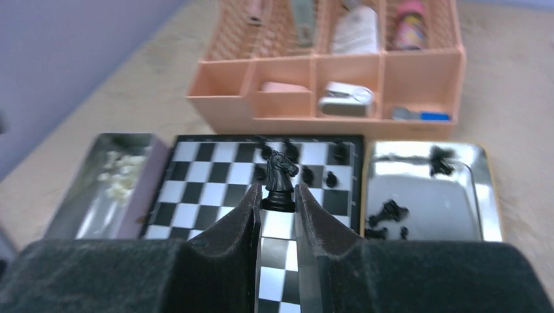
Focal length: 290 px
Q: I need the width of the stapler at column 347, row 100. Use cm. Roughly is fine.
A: 4 cm
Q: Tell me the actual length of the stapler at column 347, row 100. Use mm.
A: 62 mm
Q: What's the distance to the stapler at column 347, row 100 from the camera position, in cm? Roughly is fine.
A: 35 cm
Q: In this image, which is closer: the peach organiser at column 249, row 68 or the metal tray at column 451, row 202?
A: the metal tray
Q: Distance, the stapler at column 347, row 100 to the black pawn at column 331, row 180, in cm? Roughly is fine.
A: 10 cm
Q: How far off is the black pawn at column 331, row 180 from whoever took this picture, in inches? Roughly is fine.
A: 13 in
